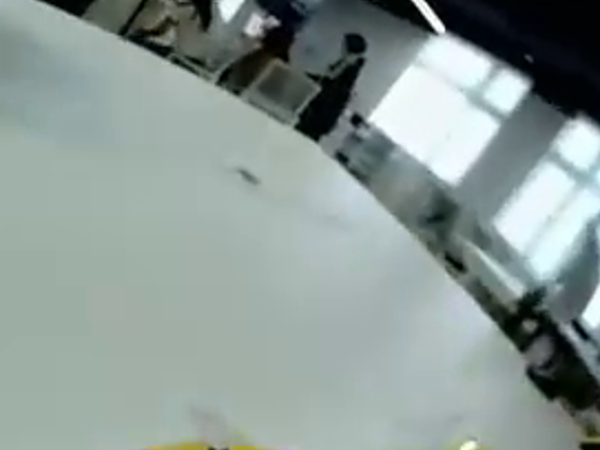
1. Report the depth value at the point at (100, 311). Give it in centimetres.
23.2 centimetres
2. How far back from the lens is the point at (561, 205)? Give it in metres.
4.085 metres
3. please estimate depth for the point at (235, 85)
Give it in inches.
130.4 inches
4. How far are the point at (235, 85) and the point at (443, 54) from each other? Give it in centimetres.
303.1 centimetres
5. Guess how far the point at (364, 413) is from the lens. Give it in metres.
0.331 metres
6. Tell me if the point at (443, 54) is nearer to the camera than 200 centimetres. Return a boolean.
False
